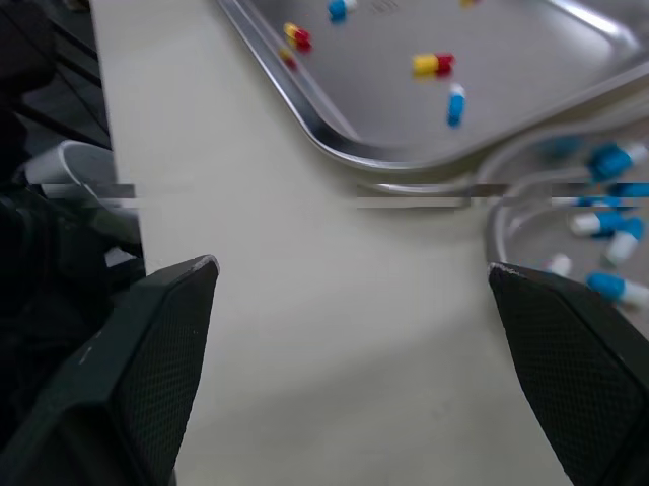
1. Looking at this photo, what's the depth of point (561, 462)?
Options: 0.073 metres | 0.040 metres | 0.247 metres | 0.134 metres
0.073 metres
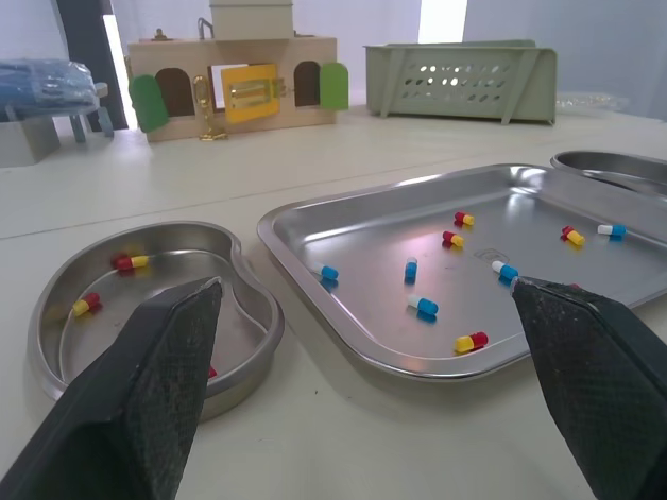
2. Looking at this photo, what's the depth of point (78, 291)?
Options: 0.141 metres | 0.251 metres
0.251 metres
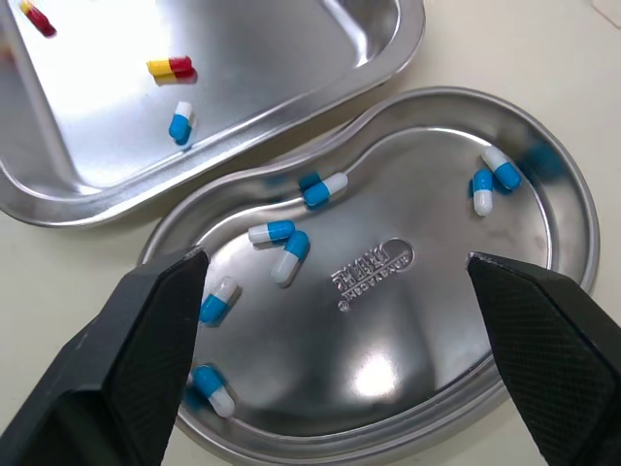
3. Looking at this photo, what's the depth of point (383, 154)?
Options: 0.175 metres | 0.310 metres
0.175 metres
